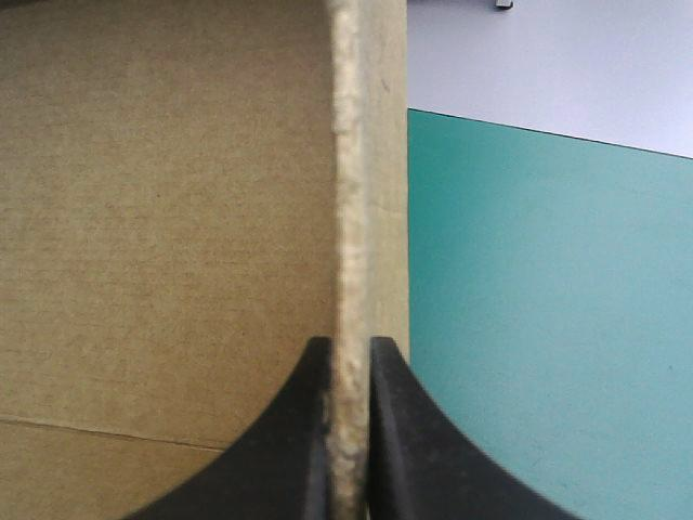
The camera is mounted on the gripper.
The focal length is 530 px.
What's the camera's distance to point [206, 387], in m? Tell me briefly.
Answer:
From the viewpoint of this photo, point [206, 387] is 0.172 m away.
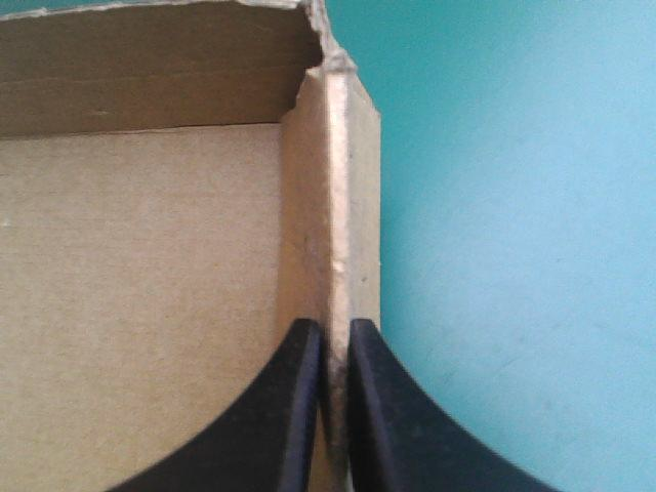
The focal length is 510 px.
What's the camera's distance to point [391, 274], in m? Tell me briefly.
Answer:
From the viewpoint of this photo, point [391, 274] is 0.249 m away.
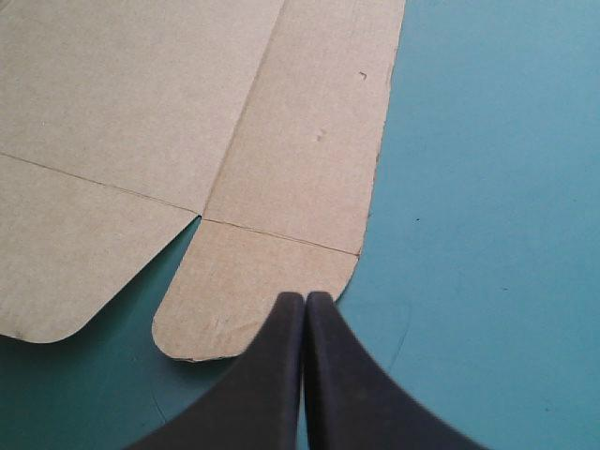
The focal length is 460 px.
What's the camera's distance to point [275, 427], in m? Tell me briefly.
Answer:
From the viewpoint of this photo, point [275, 427] is 0.064 m away.
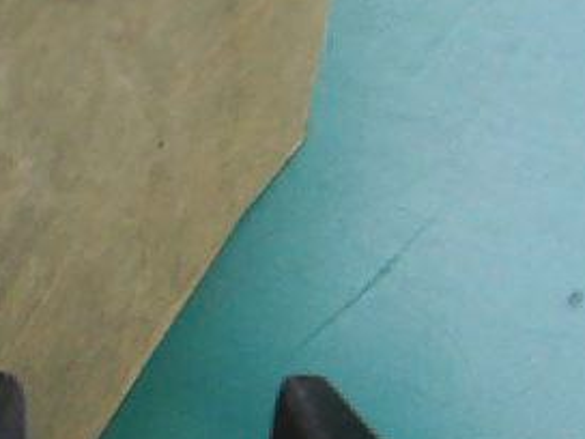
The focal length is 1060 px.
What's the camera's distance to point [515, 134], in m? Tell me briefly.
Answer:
From the viewpoint of this photo, point [515, 134] is 0.237 m away.
